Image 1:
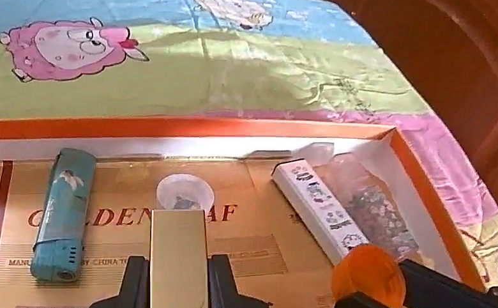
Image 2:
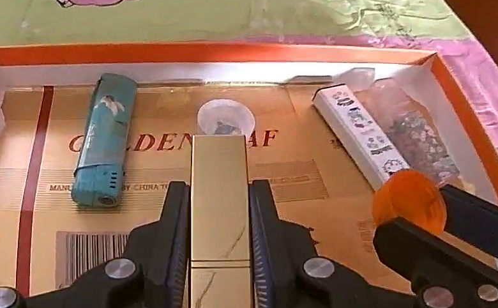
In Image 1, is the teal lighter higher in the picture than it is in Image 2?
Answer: no
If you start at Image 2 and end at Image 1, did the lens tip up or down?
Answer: up
